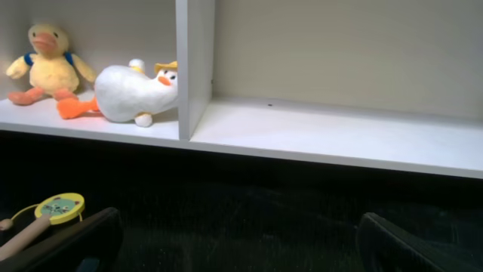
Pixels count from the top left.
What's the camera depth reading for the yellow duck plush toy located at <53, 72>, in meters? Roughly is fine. 0.38
